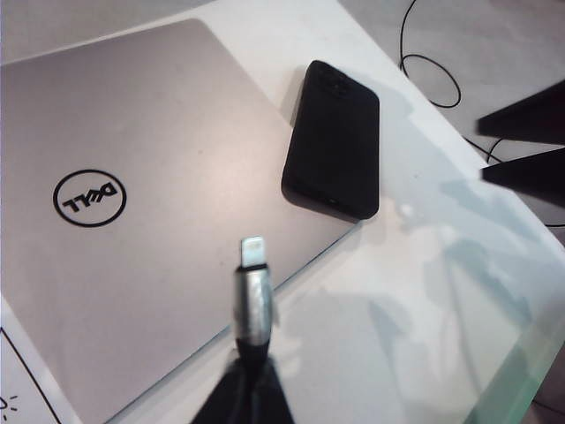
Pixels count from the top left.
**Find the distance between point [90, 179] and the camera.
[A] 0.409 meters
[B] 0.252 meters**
B

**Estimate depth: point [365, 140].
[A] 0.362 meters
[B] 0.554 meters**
A

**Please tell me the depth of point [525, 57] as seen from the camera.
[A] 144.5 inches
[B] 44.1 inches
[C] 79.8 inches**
C

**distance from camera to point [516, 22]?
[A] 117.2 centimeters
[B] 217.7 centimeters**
B

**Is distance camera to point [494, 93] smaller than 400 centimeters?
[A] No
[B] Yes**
B

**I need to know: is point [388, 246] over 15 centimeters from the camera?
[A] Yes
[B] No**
A

